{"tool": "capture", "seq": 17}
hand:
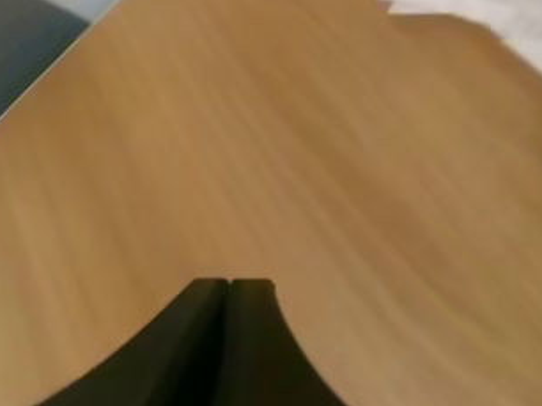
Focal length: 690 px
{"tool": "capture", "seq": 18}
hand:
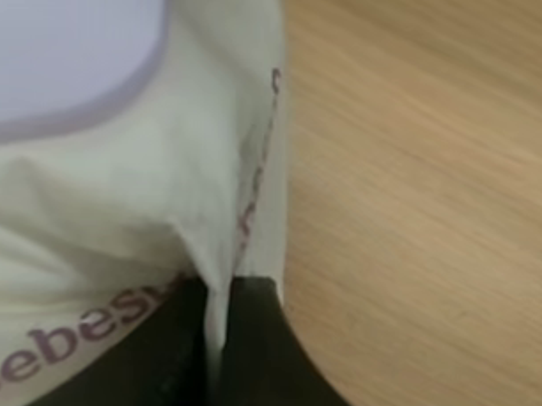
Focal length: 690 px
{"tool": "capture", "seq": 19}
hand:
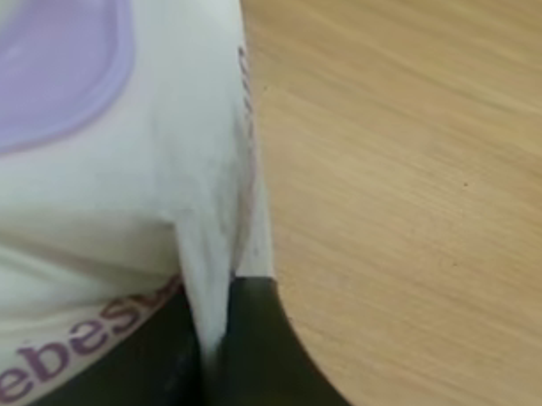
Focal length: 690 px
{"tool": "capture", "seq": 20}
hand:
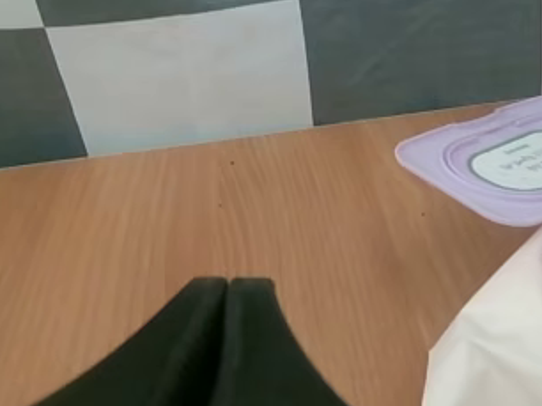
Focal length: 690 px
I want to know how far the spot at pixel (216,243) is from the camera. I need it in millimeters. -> 367
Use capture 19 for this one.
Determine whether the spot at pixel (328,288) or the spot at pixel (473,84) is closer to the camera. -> spot at pixel (328,288)
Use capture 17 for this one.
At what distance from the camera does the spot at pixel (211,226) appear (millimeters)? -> 319
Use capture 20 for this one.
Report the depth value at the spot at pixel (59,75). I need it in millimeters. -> 432
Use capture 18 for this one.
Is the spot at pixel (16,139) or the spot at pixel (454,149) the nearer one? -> spot at pixel (16,139)
